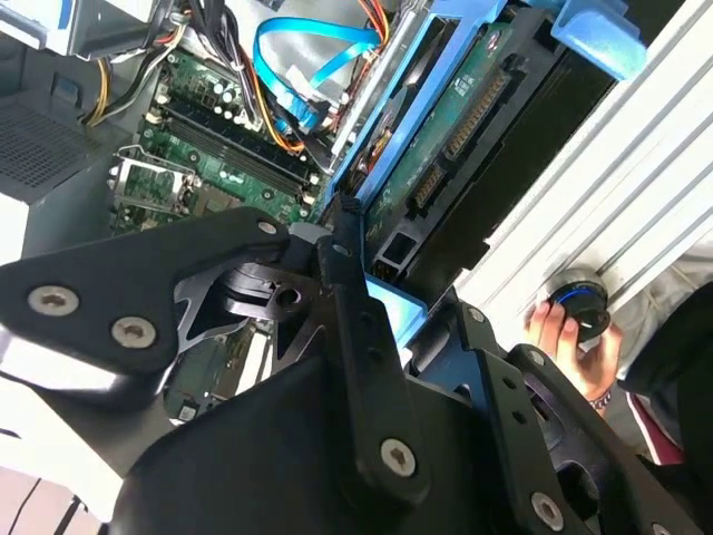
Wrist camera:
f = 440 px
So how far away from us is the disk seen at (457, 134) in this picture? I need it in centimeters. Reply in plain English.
The distance from the camera to the disk seen at (457, 134) is 11.7 centimeters.

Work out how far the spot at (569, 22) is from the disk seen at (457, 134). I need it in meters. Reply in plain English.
The real-world distance between the spot at (569, 22) and the disk seen at (457, 134) is approximately 0.035 meters.

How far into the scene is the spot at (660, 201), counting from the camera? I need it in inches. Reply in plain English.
From the lens, the spot at (660, 201) is about 17.1 inches away.

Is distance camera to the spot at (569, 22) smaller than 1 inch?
no

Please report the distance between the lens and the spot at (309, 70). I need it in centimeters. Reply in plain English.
The spot at (309, 70) is at a depth of 32.9 centimeters.

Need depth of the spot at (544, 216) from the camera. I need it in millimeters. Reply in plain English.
The distance from the camera to the spot at (544, 216) is 450 millimeters.

